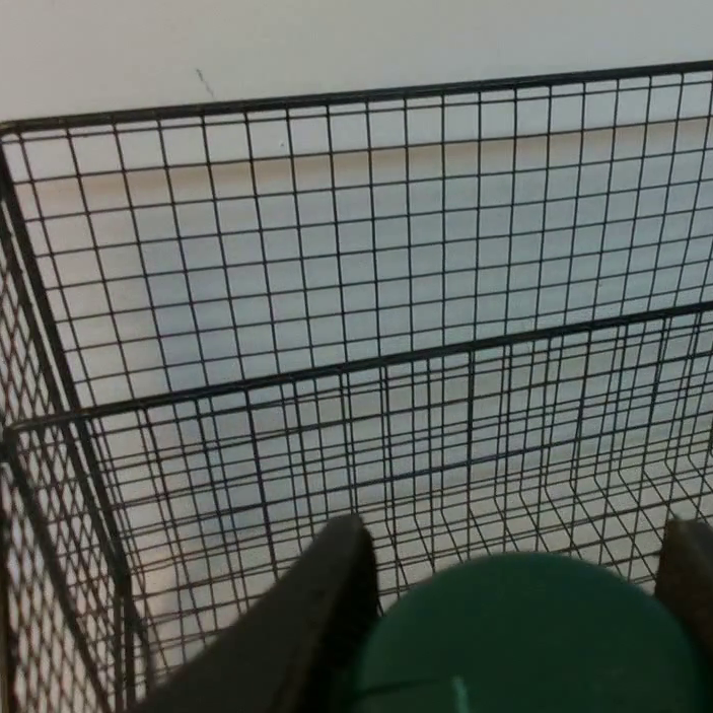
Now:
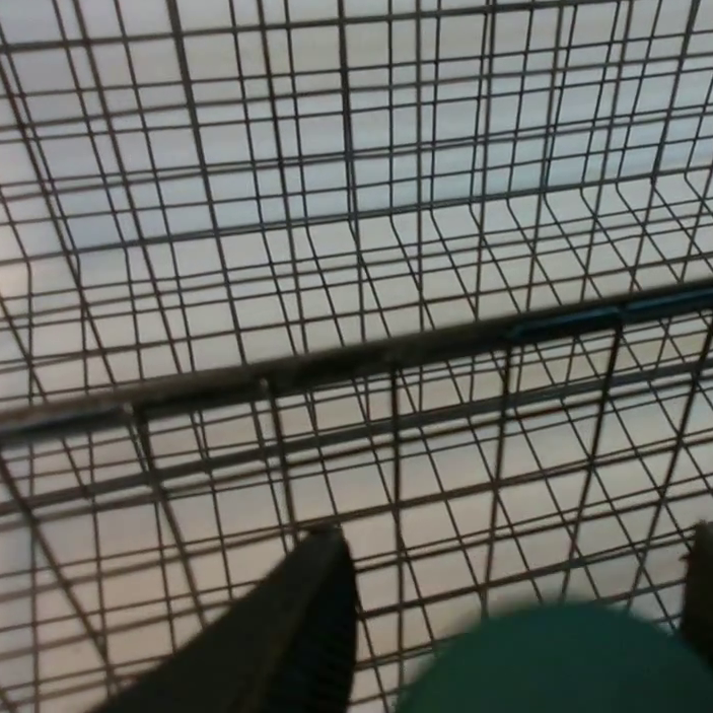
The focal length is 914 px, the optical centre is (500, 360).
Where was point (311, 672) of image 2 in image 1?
on the gripper
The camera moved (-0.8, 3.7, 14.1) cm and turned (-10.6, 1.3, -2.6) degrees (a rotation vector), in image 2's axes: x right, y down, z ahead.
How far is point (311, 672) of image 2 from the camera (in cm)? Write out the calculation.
Same point in image 1: it moves with the camera, so can't triangulate
Estimated depth ≈ 9.6 cm
